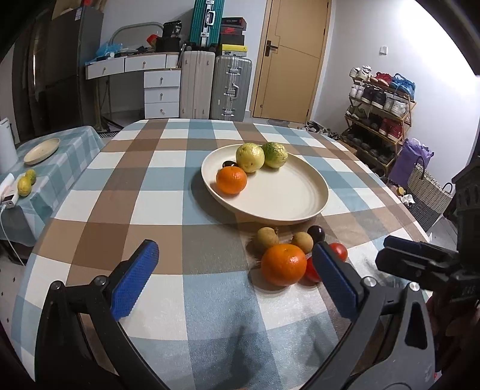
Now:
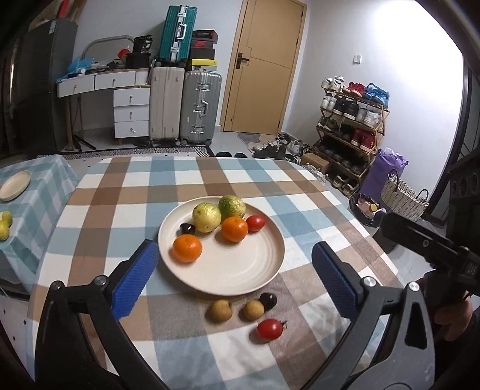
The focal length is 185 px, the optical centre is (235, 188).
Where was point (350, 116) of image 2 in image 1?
[378, 105]
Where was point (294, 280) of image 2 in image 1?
[337, 225]
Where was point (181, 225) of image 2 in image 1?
[224, 163]
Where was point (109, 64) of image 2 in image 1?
[138, 49]
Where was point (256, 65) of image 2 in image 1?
[285, 53]
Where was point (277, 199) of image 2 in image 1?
[314, 159]
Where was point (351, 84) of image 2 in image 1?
[378, 74]
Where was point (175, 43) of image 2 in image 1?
[205, 28]
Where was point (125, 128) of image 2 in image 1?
[155, 109]
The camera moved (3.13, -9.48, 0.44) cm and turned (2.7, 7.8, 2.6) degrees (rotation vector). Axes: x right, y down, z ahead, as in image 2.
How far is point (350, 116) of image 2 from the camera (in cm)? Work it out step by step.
Match in image 1: (378, 105)
Lens distortion: too large to triangulate
Depth ≈ 144.5 cm
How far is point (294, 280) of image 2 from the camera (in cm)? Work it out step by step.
Match in image 1: (337, 225)
Lens distortion: too large to triangulate
Depth ≈ 28.2 cm
